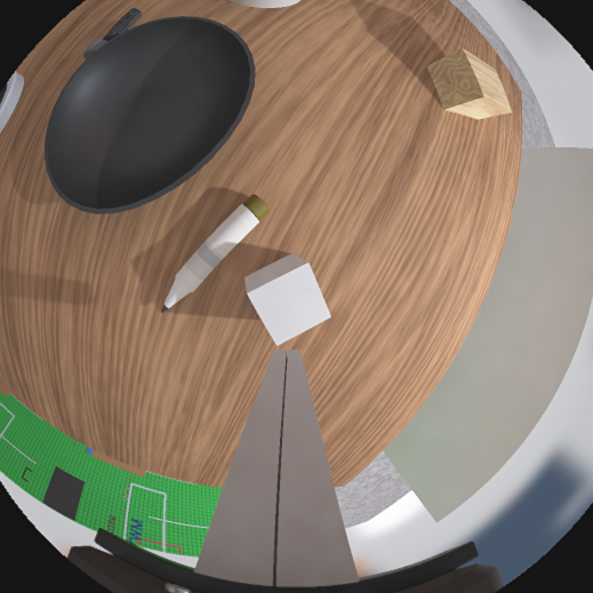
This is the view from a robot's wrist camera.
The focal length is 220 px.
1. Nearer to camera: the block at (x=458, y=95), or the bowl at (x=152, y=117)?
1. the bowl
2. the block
1.
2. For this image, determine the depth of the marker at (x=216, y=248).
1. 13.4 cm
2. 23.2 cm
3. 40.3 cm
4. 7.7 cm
1.
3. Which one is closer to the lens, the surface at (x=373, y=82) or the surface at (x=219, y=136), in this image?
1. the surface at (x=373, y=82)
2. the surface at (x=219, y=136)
2.
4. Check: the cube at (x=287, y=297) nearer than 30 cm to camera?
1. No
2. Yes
2.
